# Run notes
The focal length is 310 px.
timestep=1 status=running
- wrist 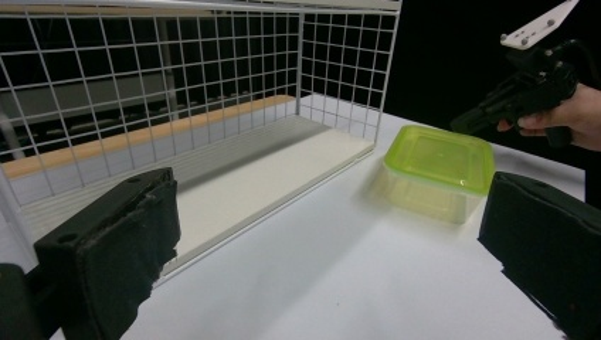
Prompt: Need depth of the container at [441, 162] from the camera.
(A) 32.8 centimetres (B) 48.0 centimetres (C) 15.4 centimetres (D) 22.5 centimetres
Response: (A) 32.8 centimetres

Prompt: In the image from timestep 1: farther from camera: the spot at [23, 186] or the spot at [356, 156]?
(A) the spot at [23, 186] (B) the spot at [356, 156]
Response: (B) the spot at [356, 156]

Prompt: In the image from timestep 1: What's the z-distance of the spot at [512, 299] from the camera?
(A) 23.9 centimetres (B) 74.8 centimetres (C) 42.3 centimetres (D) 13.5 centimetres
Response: (A) 23.9 centimetres

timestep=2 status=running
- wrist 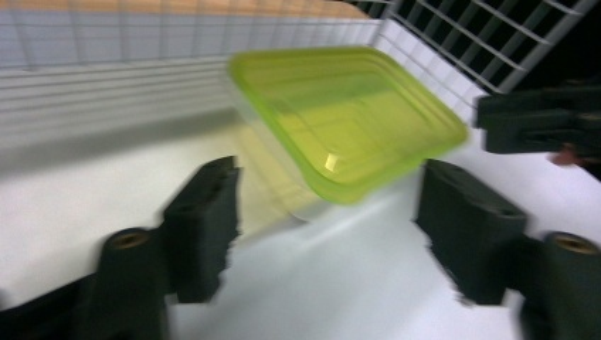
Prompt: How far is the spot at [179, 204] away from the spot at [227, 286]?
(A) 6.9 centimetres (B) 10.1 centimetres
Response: (B) 10.1 centimetres

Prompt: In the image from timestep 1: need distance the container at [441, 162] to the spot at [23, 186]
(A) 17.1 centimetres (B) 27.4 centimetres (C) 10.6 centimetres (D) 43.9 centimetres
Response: (D) 43.9 centimetres

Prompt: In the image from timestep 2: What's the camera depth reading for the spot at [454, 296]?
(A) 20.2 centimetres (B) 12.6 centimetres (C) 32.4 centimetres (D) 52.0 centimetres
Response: (A) 20.2 centimetres

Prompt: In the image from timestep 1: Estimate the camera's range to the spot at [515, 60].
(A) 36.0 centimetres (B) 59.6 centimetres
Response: (A) 36.0 centimetres

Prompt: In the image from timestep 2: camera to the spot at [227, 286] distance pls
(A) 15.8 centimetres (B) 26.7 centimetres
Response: (A) 15.8 centimetres

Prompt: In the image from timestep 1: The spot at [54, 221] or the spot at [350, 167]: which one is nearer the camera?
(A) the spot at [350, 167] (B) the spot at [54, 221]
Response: (B) the spot at [54, 221]

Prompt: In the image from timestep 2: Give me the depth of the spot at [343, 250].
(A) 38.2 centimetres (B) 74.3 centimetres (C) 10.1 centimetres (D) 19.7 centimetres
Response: (D) 19.7 centimetres

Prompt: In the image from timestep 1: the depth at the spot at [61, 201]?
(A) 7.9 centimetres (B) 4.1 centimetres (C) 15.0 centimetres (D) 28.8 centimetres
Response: (D) 28.8 centimetres

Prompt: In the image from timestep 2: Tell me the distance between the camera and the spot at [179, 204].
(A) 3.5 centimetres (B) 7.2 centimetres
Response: (B) 7.2 centimetres

